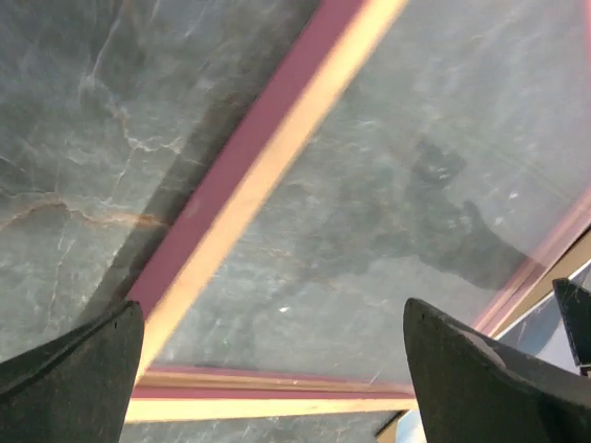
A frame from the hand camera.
To line up with the rail at x=244, y=199, the gripper must shift left.
Along the gripper's pointing direction, the rail at x=244, y=199 lies ahead of the fingertips by 2.1 inches.
